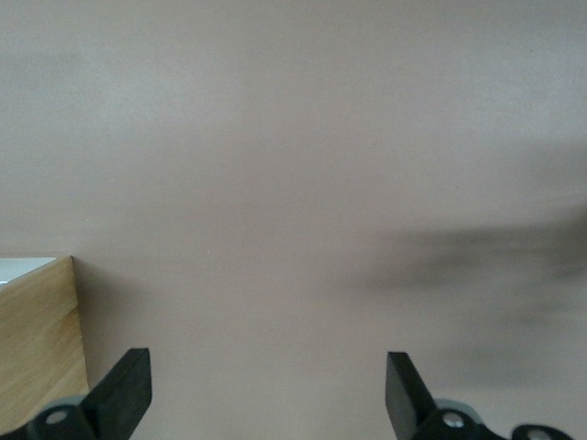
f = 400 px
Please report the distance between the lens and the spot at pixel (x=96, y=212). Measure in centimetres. 55.6 centimetres
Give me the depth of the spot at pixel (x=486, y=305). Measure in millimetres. 582 millimetres
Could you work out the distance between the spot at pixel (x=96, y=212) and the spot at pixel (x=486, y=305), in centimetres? 57.1 centimetres
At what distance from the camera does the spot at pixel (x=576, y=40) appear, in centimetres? 50.8 centimetres
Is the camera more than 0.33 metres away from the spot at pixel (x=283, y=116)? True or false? true
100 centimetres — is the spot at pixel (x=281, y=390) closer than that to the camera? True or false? true
